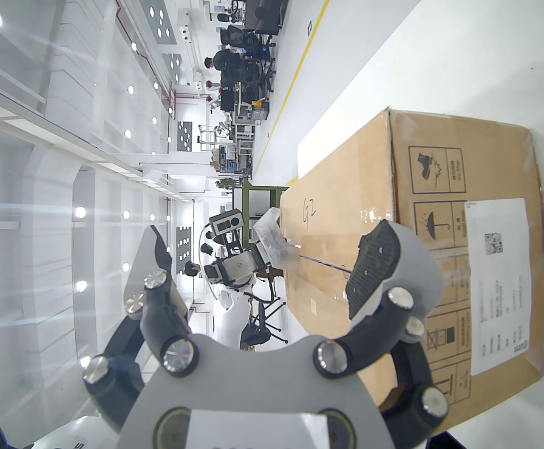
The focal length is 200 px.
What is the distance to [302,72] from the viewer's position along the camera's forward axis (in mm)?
2514

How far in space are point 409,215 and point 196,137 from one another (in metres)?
6.455

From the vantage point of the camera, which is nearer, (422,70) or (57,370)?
(422,70)

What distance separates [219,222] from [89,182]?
17.111 feet

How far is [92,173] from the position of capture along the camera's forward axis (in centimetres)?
418.6

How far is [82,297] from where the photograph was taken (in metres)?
3.876

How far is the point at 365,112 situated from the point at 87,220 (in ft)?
17.481

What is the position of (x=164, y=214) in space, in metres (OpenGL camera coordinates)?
(-3.162, 0.090, -6.454)

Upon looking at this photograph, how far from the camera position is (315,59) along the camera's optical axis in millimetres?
2095

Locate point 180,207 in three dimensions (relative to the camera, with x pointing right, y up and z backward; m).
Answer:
(-2.600, 0.301, -6.347)

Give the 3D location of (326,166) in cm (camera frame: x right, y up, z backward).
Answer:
(6.9, 5.6, -22.5)

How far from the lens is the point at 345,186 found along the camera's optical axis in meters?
0.185

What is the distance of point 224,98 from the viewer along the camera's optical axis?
14.394ft

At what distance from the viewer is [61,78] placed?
315.9 cm

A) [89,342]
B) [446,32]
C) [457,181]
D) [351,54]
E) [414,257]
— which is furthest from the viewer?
[89,342]

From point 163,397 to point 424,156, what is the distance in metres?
0.182

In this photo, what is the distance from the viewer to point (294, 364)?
0.183 ft

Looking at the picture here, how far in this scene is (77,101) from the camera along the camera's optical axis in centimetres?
348.9

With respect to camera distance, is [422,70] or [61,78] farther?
[61,78]

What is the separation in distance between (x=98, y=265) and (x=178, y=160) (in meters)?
3.221

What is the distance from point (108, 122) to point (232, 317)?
5451 millimetres

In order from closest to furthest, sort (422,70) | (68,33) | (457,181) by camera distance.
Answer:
(457,181) < (422,70) < (68,33)

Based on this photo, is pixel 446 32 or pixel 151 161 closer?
pixel 446 32
